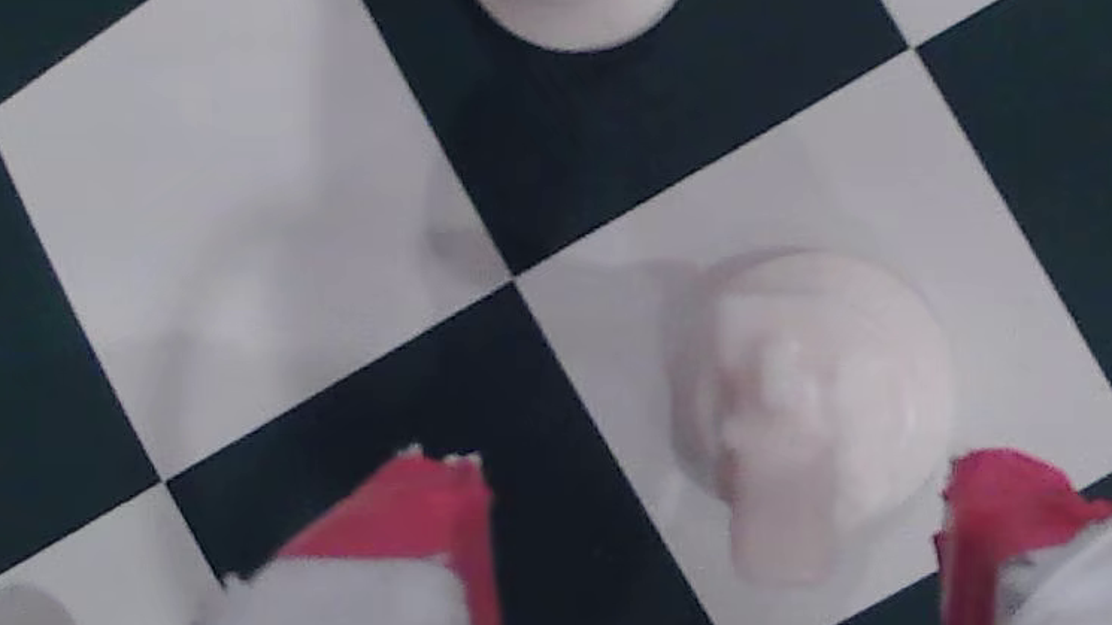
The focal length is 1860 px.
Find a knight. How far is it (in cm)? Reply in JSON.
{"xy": [802, 387], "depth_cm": 13.1}
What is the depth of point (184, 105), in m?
0.15
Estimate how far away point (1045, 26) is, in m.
0.14
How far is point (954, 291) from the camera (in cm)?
14.0
